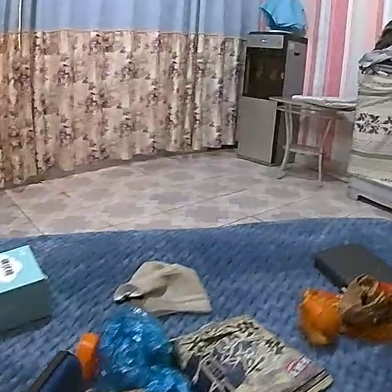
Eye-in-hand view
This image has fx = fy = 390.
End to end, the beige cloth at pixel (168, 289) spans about 0.091 m.
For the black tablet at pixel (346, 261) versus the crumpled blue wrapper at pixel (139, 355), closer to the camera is the crumpled blue wrapper.
